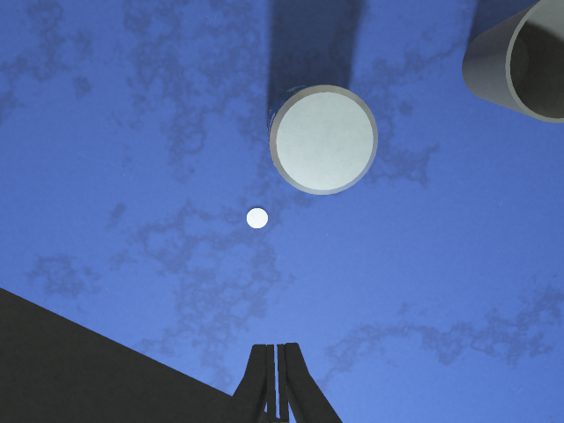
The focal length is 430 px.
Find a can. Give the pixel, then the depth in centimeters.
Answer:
(322, 137), 25.7 centimeters

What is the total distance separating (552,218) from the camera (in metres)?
0.410

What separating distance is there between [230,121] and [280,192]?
7.6 centimetres

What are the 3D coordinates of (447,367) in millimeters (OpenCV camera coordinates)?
(172, 162, 450)

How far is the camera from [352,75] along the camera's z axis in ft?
1.199

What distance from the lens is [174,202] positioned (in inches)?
15.29

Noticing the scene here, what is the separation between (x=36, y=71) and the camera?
35.3cm

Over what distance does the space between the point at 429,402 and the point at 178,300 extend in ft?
0.937

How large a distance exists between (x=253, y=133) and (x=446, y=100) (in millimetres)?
169

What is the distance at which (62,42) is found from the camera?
0.348 meters

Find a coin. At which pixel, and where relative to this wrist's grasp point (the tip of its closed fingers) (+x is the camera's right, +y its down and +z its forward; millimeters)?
(256, 218), offset (-21, -40, 256)

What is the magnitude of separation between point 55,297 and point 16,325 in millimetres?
368

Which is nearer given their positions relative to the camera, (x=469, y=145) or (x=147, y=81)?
(x=147, y=81)

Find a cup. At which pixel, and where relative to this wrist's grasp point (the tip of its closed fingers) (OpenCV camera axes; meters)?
[527, 63], offset (0.209, -0.172, 0.227)

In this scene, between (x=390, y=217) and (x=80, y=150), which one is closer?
(x=80, y=150)

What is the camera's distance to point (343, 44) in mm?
358

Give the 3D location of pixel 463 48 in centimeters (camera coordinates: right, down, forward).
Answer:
(15.3, -13.7, 36.4)

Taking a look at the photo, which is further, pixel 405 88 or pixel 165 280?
pixel 165 280

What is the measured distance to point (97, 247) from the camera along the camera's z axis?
39.6 centimetres

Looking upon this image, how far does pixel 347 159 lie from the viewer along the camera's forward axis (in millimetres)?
261
